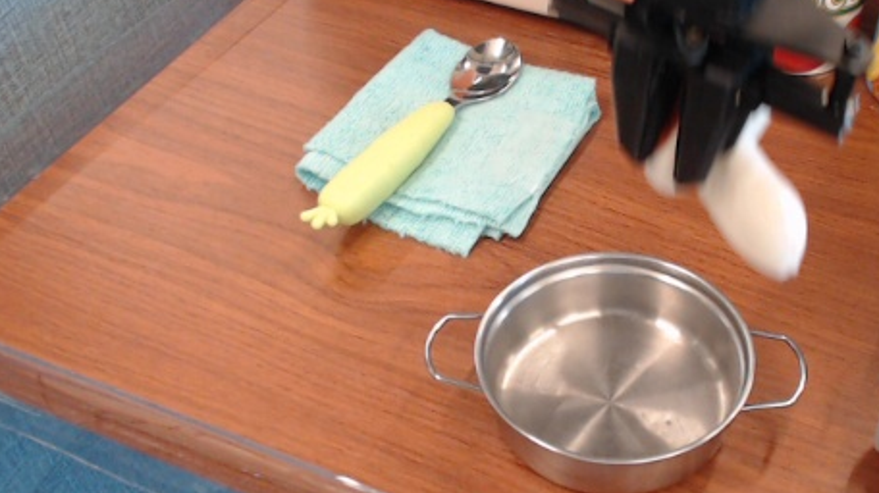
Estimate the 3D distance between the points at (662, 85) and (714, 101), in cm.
3.1
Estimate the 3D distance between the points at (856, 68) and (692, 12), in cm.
4.8
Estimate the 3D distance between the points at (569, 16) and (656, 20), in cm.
3.1
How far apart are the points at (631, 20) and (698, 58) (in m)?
0.023
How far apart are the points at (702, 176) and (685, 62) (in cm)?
3.7
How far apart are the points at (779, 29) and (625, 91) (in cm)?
5.6
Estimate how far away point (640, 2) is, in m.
0.352
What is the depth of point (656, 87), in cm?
36.8
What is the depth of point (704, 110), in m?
0.350
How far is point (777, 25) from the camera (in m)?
0.330
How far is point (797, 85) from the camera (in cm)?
34.2
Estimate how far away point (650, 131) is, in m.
0.382
